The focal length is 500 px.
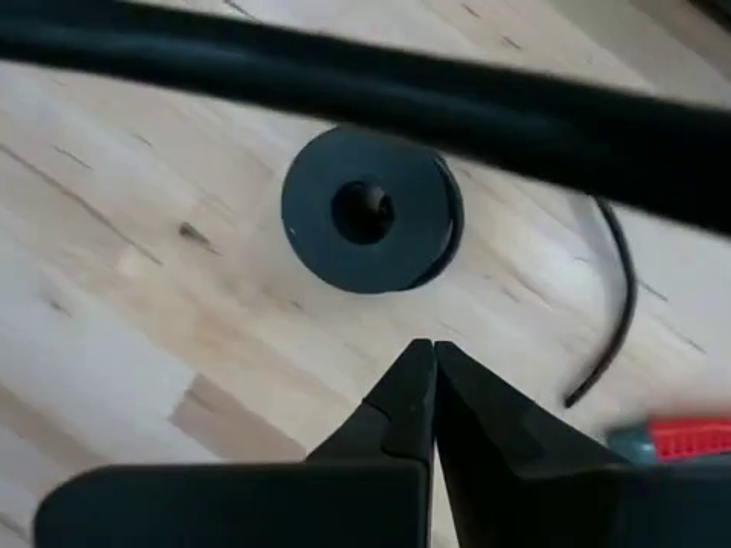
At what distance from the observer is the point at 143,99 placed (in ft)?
0.759

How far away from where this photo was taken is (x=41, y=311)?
288 millimetres

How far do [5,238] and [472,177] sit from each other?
25.3cm

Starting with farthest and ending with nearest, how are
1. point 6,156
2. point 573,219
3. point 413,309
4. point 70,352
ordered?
point 70,352 > point 6,156 > point 413,309 > point 573,219

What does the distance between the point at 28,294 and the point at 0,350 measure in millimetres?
49

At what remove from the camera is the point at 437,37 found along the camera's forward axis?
0.193 m

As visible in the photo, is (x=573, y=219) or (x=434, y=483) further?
(x=434, y=483)

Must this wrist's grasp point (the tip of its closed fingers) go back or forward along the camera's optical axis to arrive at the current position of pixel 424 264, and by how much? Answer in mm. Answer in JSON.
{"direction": "forward", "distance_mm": 78}

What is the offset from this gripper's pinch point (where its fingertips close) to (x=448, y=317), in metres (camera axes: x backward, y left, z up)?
(-0.123, -0.024, -0.002)

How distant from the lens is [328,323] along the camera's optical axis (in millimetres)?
247

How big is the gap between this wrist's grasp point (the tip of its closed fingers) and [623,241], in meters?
0.134

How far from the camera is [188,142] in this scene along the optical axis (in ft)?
0.765

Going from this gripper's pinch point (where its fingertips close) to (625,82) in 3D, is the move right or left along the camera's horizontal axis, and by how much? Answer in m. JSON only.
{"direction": "right", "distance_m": 0.084}

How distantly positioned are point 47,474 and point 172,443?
0.347ft

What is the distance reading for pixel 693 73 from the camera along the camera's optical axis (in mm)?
176

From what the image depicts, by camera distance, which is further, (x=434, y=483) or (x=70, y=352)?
(x=70, y=352)

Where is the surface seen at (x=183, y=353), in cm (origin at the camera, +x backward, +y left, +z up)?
(-27.4, 9.9, -4.4)

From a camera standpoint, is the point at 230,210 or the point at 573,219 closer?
the point at 573,219

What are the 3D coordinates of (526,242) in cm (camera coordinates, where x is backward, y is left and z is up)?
(-21.1, -7.0, 1.4)

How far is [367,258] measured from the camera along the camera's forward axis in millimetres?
191

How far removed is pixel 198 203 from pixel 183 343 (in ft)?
0.263

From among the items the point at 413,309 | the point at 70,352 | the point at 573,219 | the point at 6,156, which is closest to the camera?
the point at 573,219

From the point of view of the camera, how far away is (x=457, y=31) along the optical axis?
0.191 metres

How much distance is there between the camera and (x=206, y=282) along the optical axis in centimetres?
25.6

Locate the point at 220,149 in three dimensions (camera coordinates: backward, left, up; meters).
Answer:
(-0.231, 0.067, 0.057)

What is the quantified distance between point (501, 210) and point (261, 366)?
0.148m

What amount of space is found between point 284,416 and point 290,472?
0.248 m
